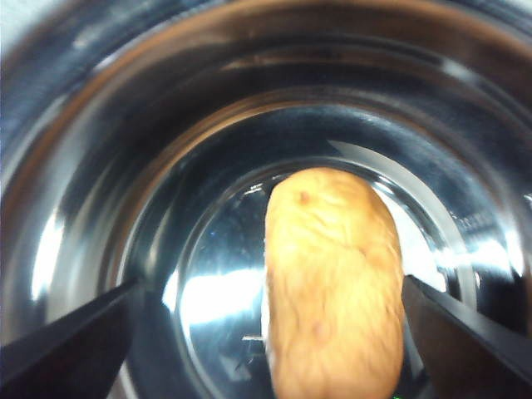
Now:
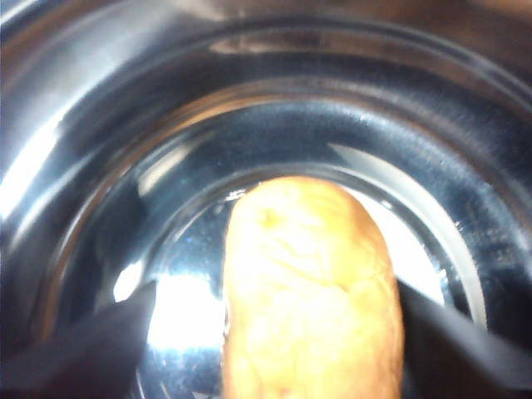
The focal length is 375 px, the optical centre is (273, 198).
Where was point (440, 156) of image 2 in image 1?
[435, 151]
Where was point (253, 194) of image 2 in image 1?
[289, 181]
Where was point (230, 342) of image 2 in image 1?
[275, 290]
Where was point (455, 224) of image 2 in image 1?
[448, 207]
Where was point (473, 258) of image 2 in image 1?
[462, 234]
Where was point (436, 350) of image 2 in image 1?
on the gripper
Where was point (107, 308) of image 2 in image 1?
on the gripper
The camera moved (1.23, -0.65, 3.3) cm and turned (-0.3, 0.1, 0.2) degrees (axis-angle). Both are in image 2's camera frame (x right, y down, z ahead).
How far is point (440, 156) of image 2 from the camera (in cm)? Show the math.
Same point in image 1: (435, 151)
Lens distortion: small
Without the rotation = (435, 151) rotated by (0.3, -0.1, -0.2) degrees = (434, 148)
Disparity in y = 148 − 156 = -8 px, too small to triangulate
Depth ≈ 13.2 cm
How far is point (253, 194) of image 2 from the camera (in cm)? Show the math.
Same point in image 1: (289, 181)
Lens distortion: small
Without the rotation = (289, 181) rotated by (0.3, -0.1, -0.2) degrees = (288, 179)
Disparity in x = 288 − 253 = 35 px
Pixels from centre = 288 − 273 = 15 px
Depth = (focal length × move right − pixels from centre × move ahead) / disparity = (375 × 1.23 − 15 × 3.3) / 35 = (461.25 − 49.5) / 35 = 411.75 / 35 = 11.8 cm
